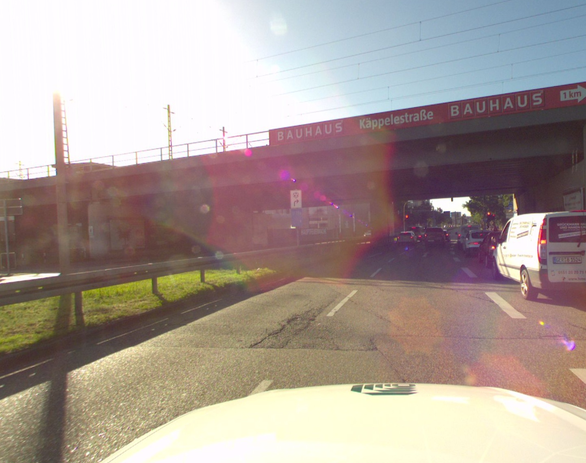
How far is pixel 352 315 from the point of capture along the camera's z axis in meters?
6.69

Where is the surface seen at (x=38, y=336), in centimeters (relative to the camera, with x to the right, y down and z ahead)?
(-320, 136, 597)

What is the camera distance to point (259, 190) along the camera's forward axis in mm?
33919

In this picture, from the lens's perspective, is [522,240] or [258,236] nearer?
[522,240]

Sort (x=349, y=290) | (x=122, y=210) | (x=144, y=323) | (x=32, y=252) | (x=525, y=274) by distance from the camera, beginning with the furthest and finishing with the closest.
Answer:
(x=122, y=210) → (x=32, y=252) → (x=349, y=290) → (x=525, y=274) → (x=144, y=323)

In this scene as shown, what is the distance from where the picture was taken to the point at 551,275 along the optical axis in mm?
6756

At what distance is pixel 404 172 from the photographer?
24.3 m

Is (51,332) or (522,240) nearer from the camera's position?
(51,332)

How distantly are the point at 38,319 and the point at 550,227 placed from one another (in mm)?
8895

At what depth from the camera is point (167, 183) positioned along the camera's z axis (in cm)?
3246

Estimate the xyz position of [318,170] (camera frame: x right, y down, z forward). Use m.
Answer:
(1.78, -3.80, 25.39)

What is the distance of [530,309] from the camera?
6.34 meters

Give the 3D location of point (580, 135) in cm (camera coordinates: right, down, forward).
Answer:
(1429, -474, 1716)

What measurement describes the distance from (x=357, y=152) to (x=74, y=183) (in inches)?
1030

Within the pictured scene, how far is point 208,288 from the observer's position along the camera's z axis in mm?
9868

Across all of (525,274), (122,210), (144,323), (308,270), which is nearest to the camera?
(144,323)

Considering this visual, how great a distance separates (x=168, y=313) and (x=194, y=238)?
39081 mm

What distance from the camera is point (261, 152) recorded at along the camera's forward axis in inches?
987

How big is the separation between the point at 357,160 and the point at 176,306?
17.7m

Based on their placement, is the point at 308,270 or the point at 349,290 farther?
the point at 308,270

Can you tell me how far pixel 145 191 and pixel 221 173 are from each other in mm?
7409

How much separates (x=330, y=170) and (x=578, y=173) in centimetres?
1411

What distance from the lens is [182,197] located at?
38498 mm
